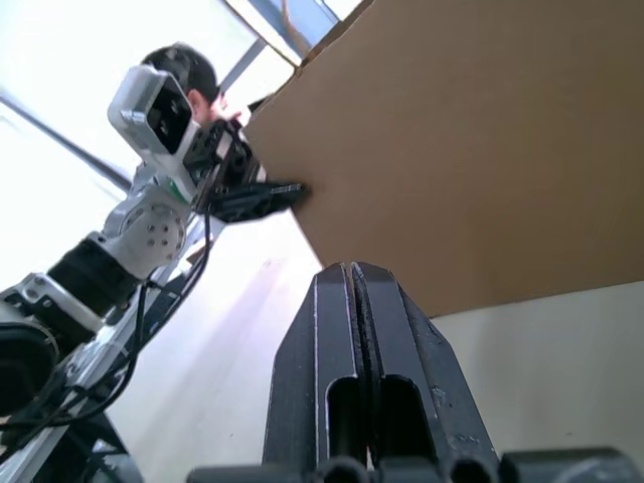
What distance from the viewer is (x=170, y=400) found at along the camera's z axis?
0.413 metres

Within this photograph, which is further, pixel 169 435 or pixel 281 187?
pixel 169 435

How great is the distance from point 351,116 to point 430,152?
1.59 inches

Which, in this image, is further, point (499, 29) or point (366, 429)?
point (499, 29)

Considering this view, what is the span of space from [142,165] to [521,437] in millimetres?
295

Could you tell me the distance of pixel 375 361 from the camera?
65mm

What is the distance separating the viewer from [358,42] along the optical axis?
0.531 feet

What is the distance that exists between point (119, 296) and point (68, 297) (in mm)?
34

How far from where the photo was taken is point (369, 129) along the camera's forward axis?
18.4cm

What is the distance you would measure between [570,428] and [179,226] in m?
0.288

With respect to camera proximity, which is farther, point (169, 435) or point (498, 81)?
point (169, 435)

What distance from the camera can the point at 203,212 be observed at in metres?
0.269

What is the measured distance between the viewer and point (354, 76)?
6.79 inches

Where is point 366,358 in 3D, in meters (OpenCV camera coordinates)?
(0.008, 0.020, 0.067)

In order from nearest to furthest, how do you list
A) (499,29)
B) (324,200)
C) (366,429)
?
(366,429)
(499,29)
(324,200)

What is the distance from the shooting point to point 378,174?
0.197 metres

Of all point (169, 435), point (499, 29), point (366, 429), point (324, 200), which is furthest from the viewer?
point (169, 435)

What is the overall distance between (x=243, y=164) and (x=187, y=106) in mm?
51

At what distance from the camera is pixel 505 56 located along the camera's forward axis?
13.7 cm

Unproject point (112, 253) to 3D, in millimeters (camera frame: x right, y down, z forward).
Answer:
(-153, 9, 296)

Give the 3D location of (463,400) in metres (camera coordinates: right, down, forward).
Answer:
(0.022, 0.024, 0.060)

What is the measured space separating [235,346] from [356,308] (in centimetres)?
33.2

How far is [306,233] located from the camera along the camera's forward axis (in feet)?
0.829
